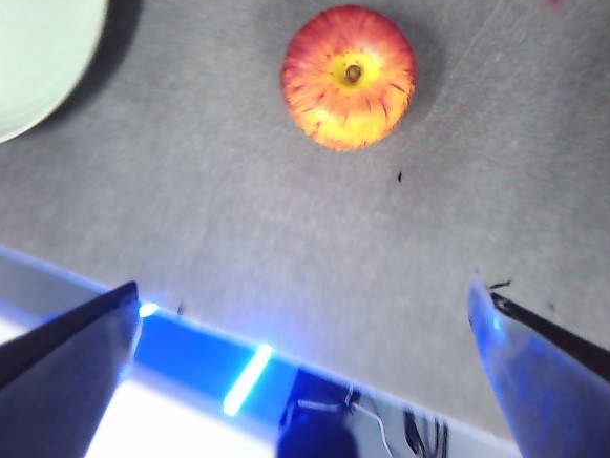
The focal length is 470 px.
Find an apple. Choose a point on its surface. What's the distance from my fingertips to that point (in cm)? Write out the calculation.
Where the fingertips would meet: pixel (309, 295), depth ≈ 13.4 cm
Apple: pixel (349, 66), depth ≈ 23.0 cm
Ahead = object depth - fingertip depth = 23.0 - 13.4 = 9.6 cm
Right of the fingertips ≈ 1.9 cm
Down from the fingertips ≈ -9.3 cm
Total distance = sqrt(ahead^2 + right^2 + down^2) = sqrt(9.6^2 + 1.9^2 + (-9.3)^2) = 13.5 cm
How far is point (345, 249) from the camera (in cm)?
29.2
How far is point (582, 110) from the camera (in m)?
0.27
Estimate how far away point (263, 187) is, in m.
0.30
